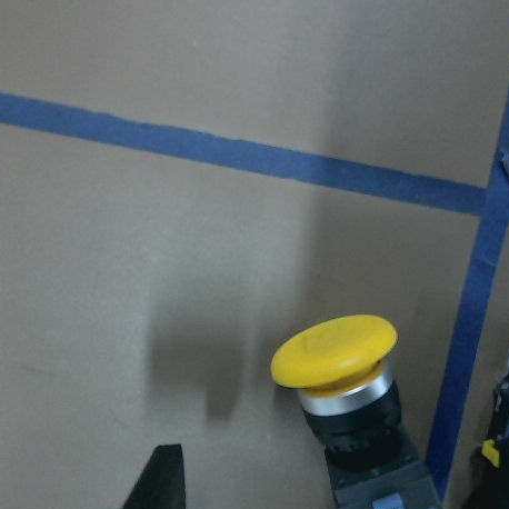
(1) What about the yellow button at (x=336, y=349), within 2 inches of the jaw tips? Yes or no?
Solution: Yes.
